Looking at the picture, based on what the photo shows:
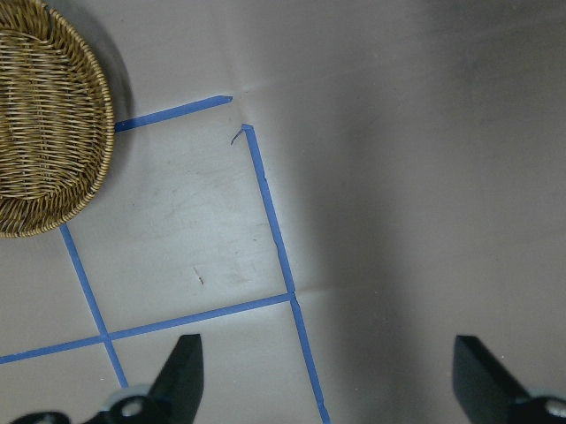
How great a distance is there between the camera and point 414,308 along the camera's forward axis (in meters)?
0.484

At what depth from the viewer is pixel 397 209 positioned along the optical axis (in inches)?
18.00

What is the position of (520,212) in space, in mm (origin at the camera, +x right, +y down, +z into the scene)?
(261, -1, 455)

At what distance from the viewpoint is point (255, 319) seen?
0.491 metres

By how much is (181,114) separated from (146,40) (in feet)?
0.266

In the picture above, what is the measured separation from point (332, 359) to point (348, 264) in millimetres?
124

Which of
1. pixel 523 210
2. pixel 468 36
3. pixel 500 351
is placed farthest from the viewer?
pixel 500 351

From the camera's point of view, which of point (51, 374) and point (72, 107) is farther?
point (51, 374)

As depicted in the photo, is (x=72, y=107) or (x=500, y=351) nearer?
(x=72, y=107)

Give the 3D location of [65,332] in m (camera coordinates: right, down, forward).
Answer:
(-0.267, 0.145, 0.498)

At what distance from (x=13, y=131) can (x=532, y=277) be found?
23.65 inches

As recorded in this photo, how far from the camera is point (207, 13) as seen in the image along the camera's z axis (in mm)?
415

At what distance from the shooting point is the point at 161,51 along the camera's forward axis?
424 mm

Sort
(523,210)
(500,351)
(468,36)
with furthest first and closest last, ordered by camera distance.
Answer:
(500,351)
(523,210)
(468,36)

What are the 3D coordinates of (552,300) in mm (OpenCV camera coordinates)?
(312, 102, 479)

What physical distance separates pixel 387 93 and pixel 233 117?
0.164 m

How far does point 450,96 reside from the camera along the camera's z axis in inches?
16.87

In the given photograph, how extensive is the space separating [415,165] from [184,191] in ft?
0.837

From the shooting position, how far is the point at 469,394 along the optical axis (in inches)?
5.21

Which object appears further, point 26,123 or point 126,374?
point 126,374

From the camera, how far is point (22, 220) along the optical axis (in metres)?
0.442

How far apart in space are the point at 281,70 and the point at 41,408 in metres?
0.518

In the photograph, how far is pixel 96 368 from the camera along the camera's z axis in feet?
1.675
